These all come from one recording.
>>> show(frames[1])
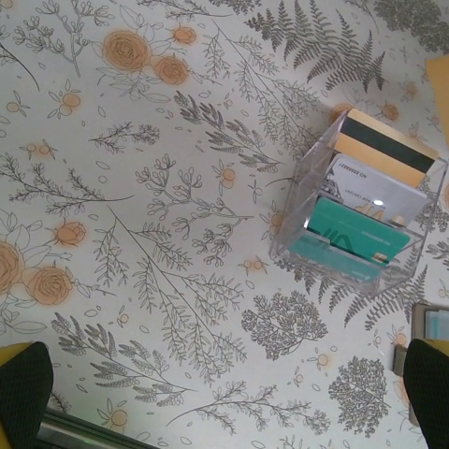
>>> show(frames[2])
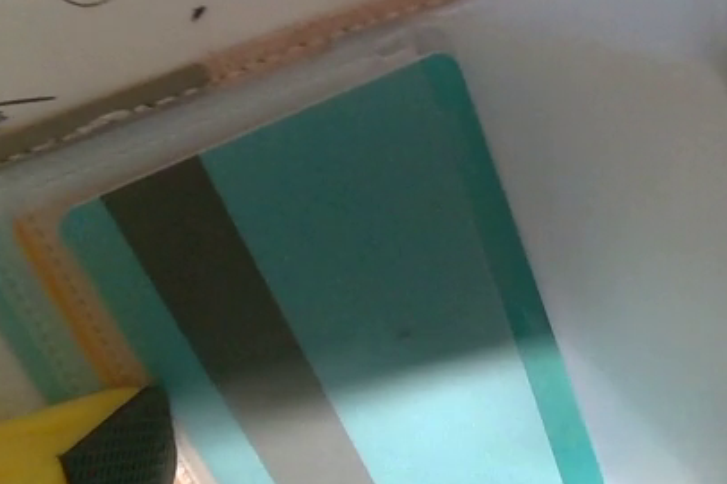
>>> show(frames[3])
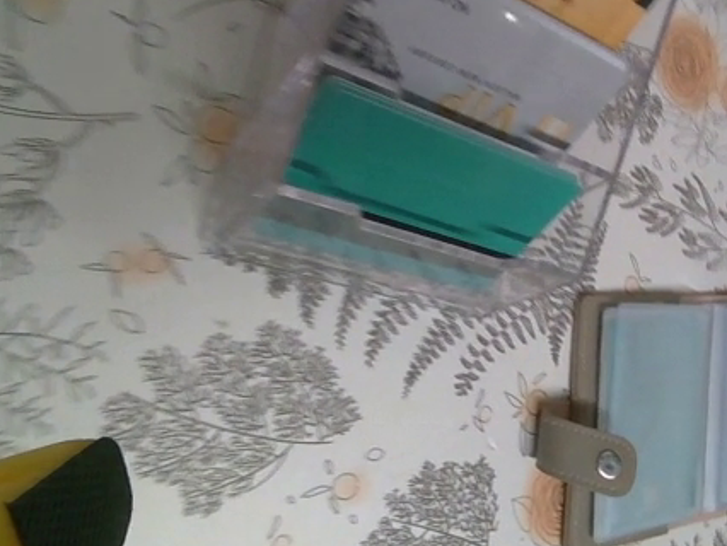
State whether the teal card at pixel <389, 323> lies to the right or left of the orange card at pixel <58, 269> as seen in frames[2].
right
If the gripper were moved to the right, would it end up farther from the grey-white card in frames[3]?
No.
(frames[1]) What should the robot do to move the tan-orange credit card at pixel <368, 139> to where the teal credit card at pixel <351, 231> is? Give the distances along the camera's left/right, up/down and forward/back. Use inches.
0.5 left, 2.8 down, 0.1 forward
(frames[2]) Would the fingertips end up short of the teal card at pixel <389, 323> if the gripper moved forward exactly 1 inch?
No.
